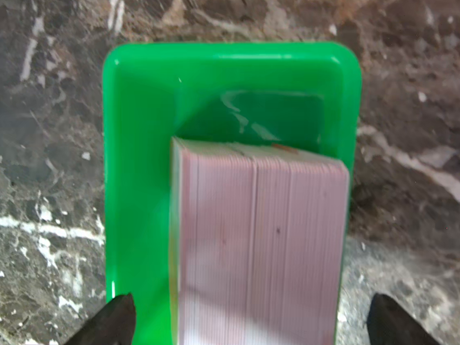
what in-plane offset gets the end effector aligned with the green tray seen at (248,93) in the wrist cam view
Report lengths in centimetres. Format: JSON Use signs: + is right and down.
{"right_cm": -0.1, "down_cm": -5.2}

Does the TCP fall short of the green tray seen at (248,93) after 9 centimeters along its heading? Format: JSON
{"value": false}

